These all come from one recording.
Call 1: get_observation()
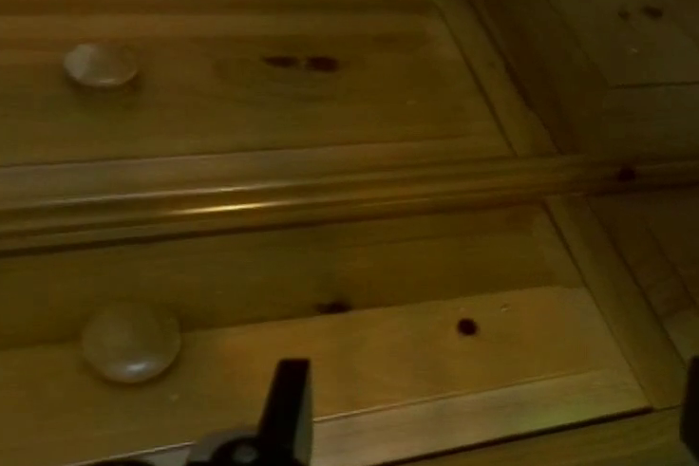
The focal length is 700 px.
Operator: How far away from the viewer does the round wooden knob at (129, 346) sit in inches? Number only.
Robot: 12.7
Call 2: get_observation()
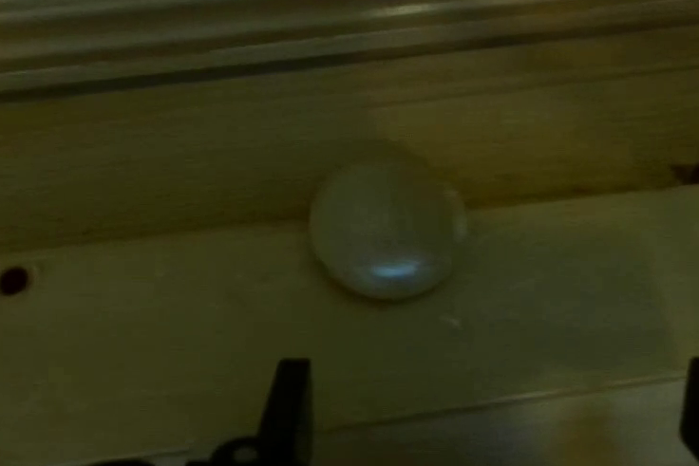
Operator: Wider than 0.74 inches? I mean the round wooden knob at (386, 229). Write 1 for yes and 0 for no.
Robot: 1
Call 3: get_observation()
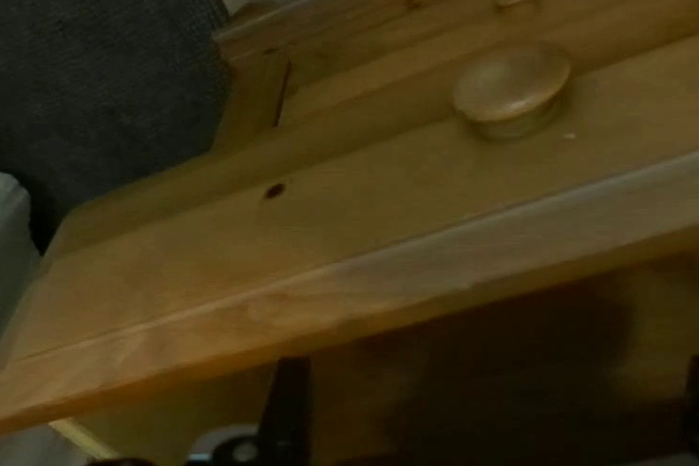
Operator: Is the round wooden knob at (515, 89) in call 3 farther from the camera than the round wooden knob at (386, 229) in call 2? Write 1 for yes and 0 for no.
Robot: 1
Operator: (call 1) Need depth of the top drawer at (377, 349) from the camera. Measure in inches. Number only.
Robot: 14.4
